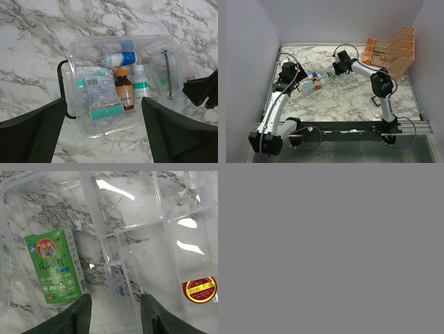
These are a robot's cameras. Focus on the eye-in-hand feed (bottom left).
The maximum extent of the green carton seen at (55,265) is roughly 2 inches.
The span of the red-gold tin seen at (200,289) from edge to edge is 1 inch.
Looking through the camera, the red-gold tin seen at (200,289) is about 6 inches away.
